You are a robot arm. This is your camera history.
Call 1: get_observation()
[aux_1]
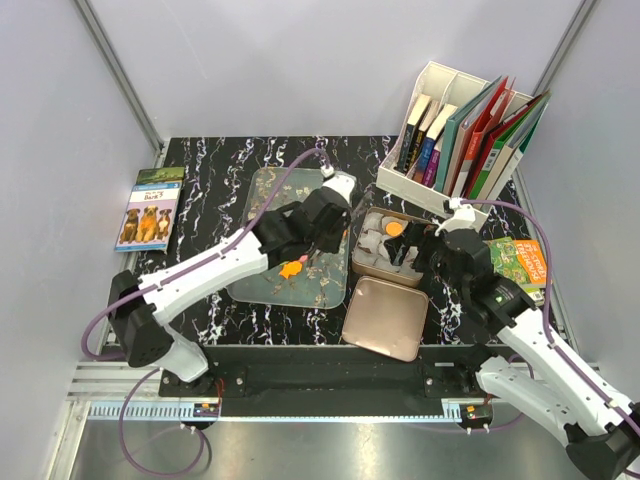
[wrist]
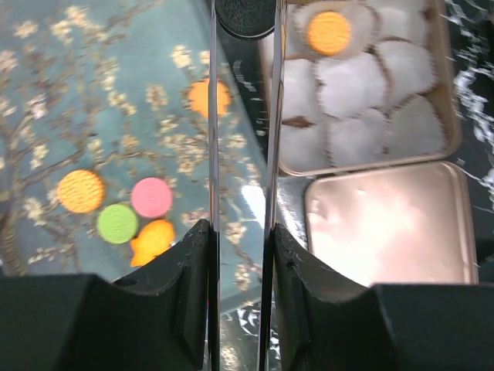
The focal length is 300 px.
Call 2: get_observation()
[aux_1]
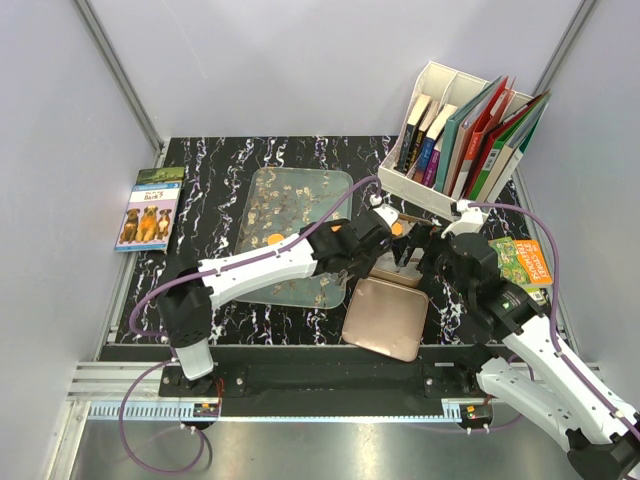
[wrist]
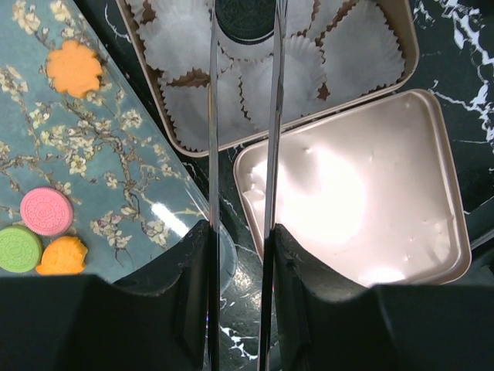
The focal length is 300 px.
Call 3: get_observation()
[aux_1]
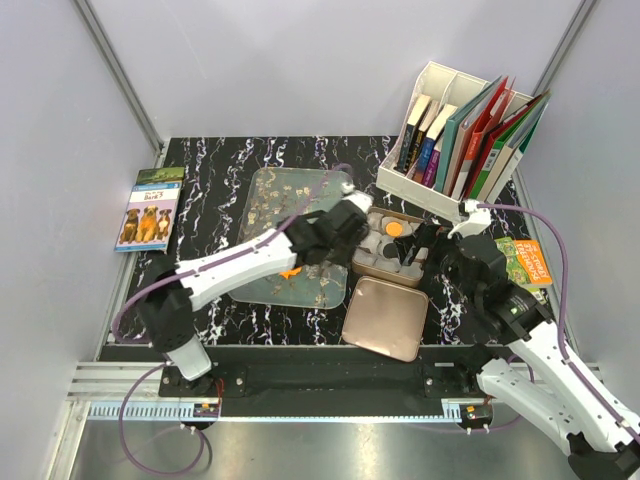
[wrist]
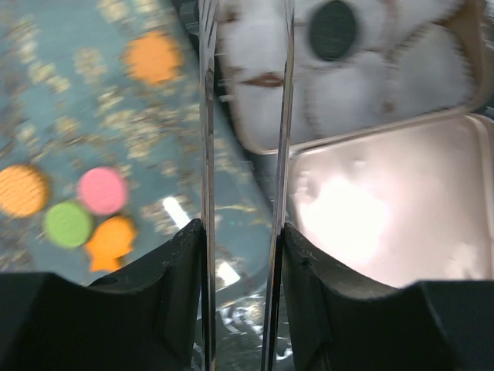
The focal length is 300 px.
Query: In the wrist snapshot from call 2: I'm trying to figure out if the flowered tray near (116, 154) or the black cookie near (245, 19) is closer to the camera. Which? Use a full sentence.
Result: Comparing how far the flowered tray near (116, 154) and the black cookie near (245, 19) are from the camera, the nearer is the black cookie.
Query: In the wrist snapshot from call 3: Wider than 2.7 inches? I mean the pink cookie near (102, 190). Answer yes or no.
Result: no
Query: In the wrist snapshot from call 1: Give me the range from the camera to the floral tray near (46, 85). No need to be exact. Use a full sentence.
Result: By my estimate, the floral tray near (46, 85) is 13 inches from the camera.
